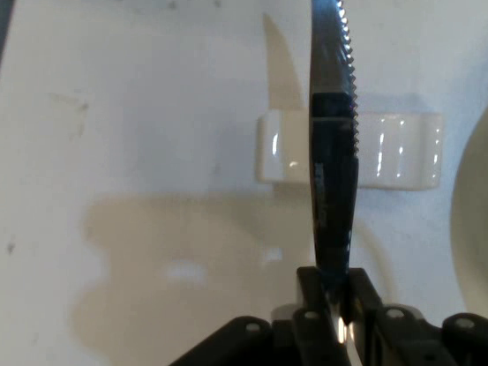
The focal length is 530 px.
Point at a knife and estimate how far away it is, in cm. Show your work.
Location: (334, 160)
Edges: (310, 142), (356, 142)
Size in the image = 356 - 310 = 46 px
Actual size ≈ 1.3 cm
Depth = focal length × actual size / size in the image = 530 × 1.3 / 46 = 15.0 cm
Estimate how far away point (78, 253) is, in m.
0.255
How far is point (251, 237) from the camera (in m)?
0.247
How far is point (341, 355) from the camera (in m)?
0.111
